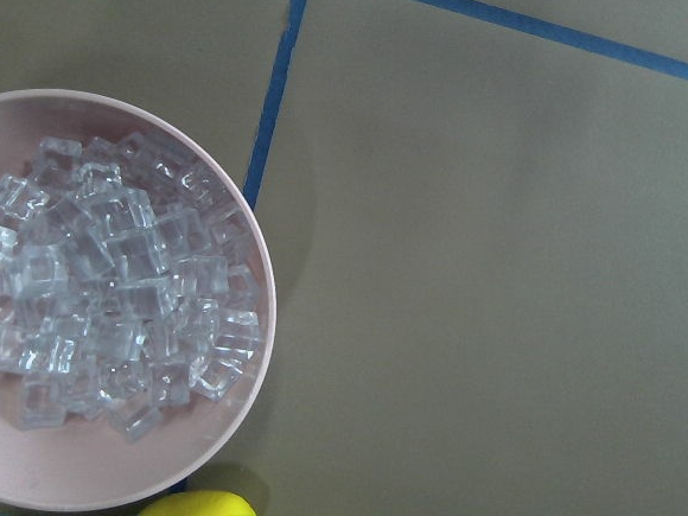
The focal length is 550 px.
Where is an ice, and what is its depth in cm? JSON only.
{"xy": [199, 275], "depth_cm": 29.5}
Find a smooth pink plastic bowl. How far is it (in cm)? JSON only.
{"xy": [72, 467], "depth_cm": 29.3}
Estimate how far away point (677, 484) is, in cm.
38.2
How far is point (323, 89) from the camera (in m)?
0.346
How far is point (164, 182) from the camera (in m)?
0.285
